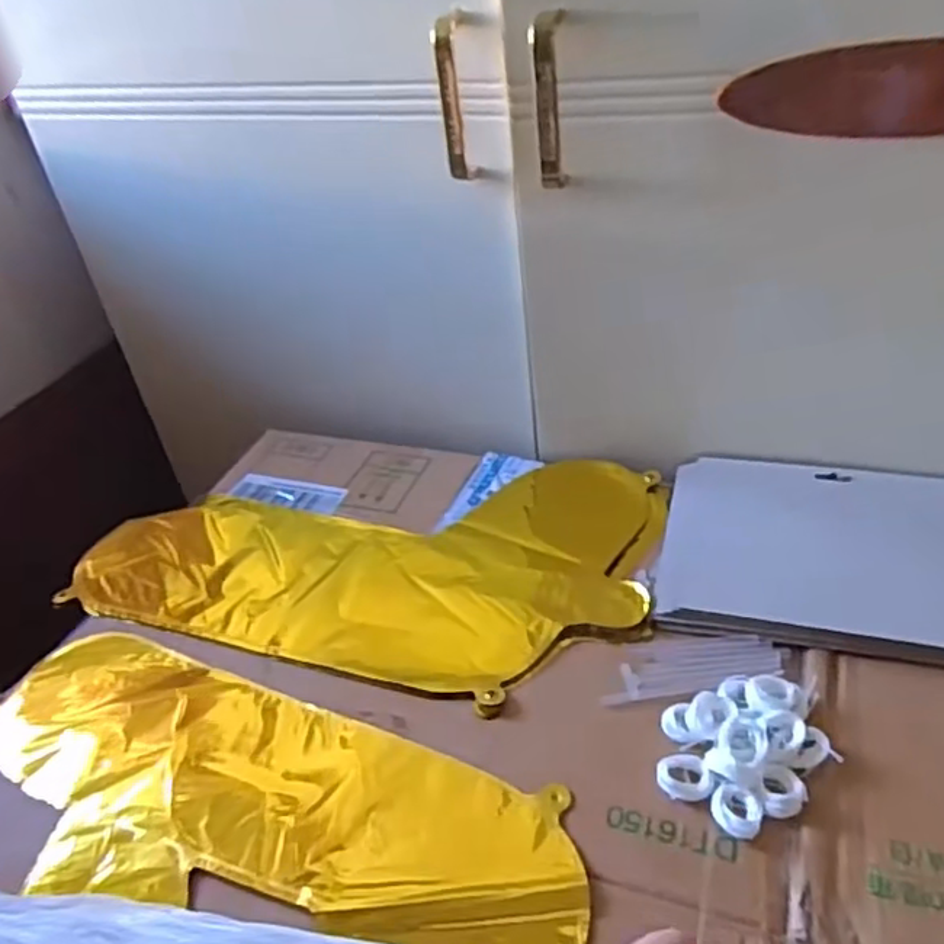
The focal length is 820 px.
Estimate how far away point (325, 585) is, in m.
0.601
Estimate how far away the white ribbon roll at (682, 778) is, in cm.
42.5
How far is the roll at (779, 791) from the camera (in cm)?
41.3
